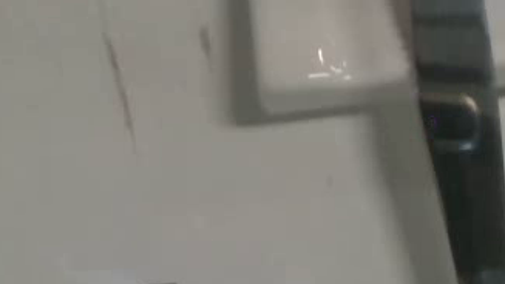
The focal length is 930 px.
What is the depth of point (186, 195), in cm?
23.3
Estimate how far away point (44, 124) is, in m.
0.239
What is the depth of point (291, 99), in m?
0.219
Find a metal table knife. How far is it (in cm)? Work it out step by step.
Position in the image: (450, 37)
Endpoints: (422, 113), (496, 103)
Apparent size = √((496 − 422)² + (113 − 103)²) = 75 px
Actual size ≈ 1.6 cm
Distance = focal length × actual size ÷ apparent size = 930 × 1.6 ÷ 75 = 19.8 cm
